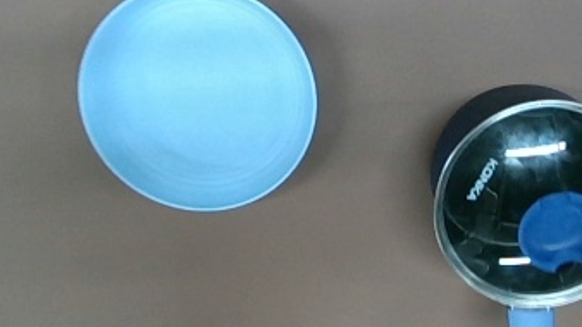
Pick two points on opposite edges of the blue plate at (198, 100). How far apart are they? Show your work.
Real size ≈ 19.9 cm
Opposite edges: (80, 96), (315, 96)
Size in pixels = 315 − 80 = 235 px
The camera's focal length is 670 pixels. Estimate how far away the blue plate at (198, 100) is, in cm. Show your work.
Distance from the camera = focal length × real size ÷ size in pixels = 670 × 19.9 ÷ 235 = 56.7 cm
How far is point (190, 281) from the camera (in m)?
0.62
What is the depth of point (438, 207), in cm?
50.9
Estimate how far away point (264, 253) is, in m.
0.62
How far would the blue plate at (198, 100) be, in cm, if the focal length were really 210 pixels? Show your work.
Distance from the camera = focal length × real size ÷ size in pixels = 210 × 19.9 ÷ 235 = 17.8 cm
